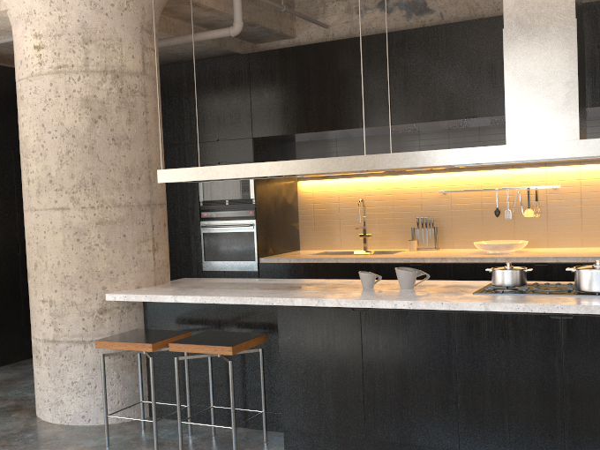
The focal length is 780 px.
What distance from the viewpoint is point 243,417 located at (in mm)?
5313

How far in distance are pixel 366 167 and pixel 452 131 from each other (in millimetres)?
3593

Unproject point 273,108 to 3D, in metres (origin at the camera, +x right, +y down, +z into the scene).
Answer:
(-0.27, -1.16, 7.78)

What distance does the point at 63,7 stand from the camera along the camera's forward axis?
5.36 meters

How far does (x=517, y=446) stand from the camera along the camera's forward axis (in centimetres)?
421

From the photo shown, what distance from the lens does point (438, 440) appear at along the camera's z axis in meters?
4.40

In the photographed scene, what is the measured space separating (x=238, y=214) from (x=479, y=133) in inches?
100

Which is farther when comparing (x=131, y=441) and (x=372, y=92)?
(x=372, y=92)

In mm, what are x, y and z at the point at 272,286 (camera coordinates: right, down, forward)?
(-194, 425, 5410)

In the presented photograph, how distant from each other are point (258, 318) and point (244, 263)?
2812mm

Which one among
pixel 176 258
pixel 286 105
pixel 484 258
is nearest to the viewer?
pixel 484 258

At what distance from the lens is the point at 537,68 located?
14.3ft

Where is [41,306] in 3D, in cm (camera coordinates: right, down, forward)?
(-187, 59, 556)

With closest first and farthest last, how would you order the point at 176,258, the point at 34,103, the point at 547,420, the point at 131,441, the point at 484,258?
the point at 547,420, the point at 131,441, the point at 34,103, the point at 484,258, the point at 176,258

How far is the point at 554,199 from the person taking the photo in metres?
7.70

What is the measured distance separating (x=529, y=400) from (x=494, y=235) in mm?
3928

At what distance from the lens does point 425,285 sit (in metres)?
5.12

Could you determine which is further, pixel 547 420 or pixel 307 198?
pixel 307 198

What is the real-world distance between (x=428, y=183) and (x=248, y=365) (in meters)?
3.64

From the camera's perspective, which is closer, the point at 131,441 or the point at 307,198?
the point at 131,441

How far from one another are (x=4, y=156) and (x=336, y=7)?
12.6ft

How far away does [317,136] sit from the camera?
26.7ft

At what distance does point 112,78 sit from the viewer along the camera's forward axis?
5.47 meters
